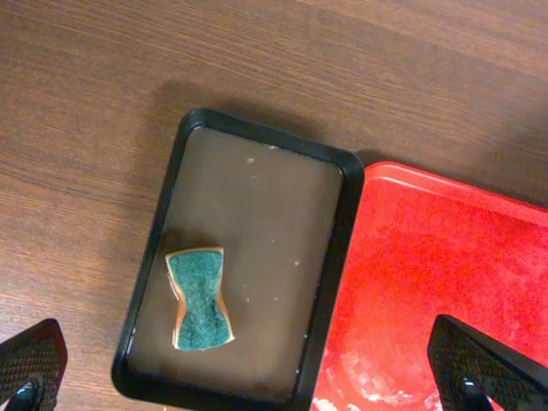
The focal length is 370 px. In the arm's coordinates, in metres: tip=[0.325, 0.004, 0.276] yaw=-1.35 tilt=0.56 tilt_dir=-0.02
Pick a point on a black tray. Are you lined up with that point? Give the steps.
Black tray: at (140, 387)
Where the gripper would land: (206, 265)
Gap right in the picture: about -0.058 m
Gap up in the picture: about -0.113 m
Picture right, in the arm's axes = (cos(yaw), sin(yaw)) = (cos(-1.35), sin(-1.35)) = (0.219, -0.976)
Picture up, in the arm's axes = (-sin(yaw), cos(yaw)) = (0.976, 0.219)
Move = gap right * picture right + gap up * picture up = -0.058 * (0.219, -0.976) + (-0.113) * (0.976, 0.219) = (-0.123, 0.032) m
New position = tip + move = (0.325, 0.004) + (-0.123, 0.032) = (0.202, 0.036) m
Length of the move = sqrt((-0.123)^2 + 0.032^2) = 0.127 m
Lined up (within 0.02 m)? 0.127 >= 0.02, so no
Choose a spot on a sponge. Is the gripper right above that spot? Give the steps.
Sponge: at (201, 332)
Where the gripper would land: (206, 265)
Gap right in the picture: about -0.004 m
Gap up in the picture: about -0.063 m
Picture right, in the arm's axes = (cos(yaw), sin(yaw)) = (cos(-1.35), sin(-1.35)) = (0.219, -0.976)
Picture up, in the arm's axes = (-sin(yaw), cos(yaw)) = (0.976, 0.219)
Move = gap right * picture right + gap up * picture up = -0.004 * (0.219, -0.976) + (-0.063) * (0.976, 0.219) = (-0.062, -0.010) m
New position = tip + move = (0.325, 0.004) + (-0.062, -0.010) = (0.263, -0.006) m
Length of the move = sqrt((-0.062)^2 + (-0.010)^2) = 0.063 m
Lined up (within 0.02 m)? 0.063 >= 0.02, so no
